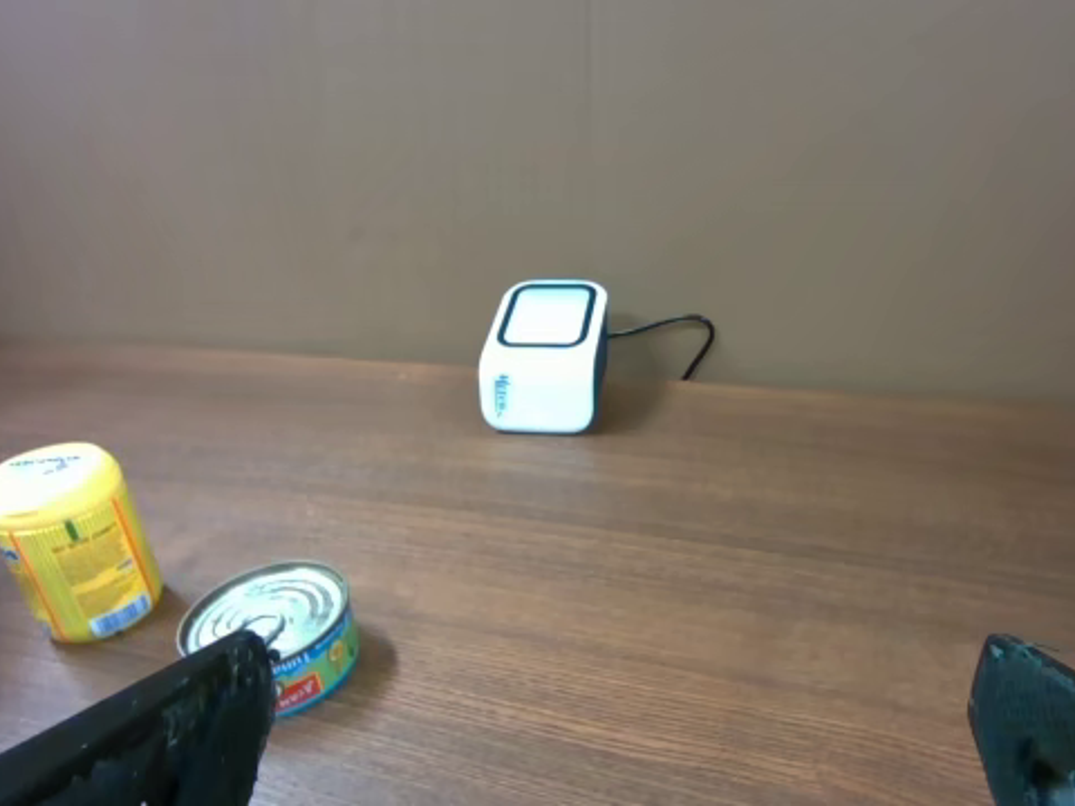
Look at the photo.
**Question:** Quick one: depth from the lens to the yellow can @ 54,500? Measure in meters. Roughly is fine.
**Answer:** 0.34 m.

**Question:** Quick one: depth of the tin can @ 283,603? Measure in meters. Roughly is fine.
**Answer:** 0.34 m.

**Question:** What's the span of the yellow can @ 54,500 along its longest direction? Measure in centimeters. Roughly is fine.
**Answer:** 10 cm.

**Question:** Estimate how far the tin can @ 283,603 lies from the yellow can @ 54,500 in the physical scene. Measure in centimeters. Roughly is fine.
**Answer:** 12 cm.

